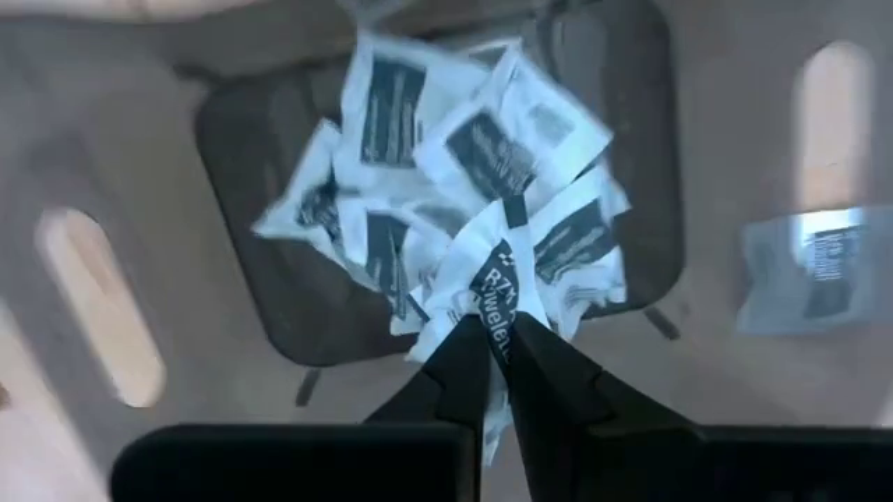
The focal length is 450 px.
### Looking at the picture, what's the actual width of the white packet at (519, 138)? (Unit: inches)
about 2.0 inches

